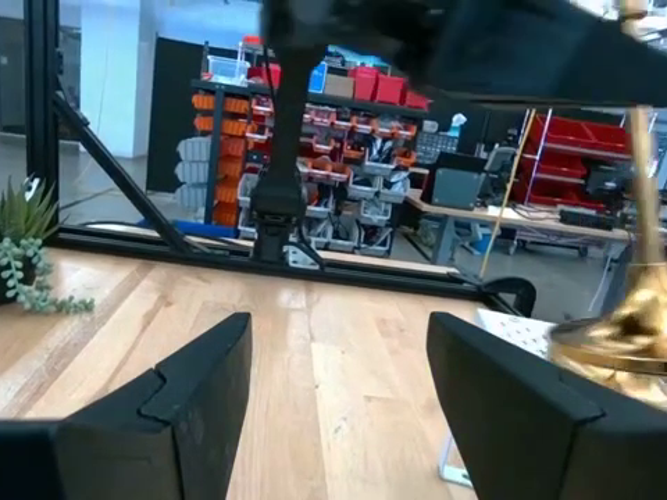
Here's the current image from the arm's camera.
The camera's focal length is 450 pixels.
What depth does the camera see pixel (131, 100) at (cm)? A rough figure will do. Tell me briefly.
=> Pixel (131, 100) sits about 470 centimeters away.
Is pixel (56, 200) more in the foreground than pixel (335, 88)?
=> Yes
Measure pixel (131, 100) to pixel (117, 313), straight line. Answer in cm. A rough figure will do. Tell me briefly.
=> About 490 centimeters.
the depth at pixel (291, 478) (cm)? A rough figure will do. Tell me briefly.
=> Pixel (291, 478) sits about 33 centimeters away.
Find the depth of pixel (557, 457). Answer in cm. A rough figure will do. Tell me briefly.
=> 6 centimeters or so.
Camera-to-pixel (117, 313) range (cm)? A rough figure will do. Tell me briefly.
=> Maybe 53 centimeters.
